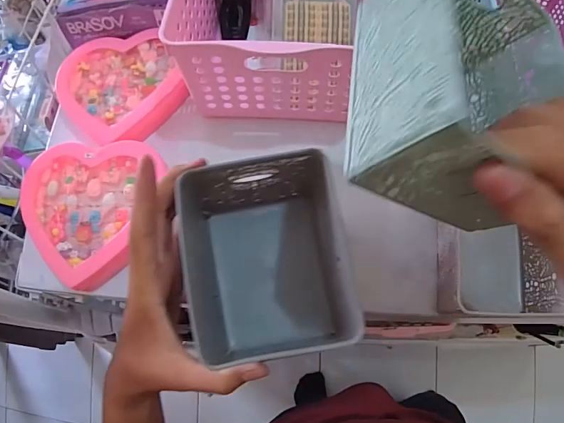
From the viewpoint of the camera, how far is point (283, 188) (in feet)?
1.215

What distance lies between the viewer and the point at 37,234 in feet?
1.181

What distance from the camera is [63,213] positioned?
1.247 feet

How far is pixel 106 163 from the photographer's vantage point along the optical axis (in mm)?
390

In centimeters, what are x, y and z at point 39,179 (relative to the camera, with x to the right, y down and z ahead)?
(-23.8, -3.6, 38.5)

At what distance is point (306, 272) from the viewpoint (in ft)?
1.181

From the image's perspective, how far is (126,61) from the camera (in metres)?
0.435

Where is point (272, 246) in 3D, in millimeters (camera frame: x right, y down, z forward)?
(-8, 29, 368)

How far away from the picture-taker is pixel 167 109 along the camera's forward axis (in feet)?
1.369

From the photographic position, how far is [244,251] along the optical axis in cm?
36.5

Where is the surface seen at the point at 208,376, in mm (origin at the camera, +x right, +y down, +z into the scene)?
(-48, 103, 263)

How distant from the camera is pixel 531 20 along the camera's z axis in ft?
0.728
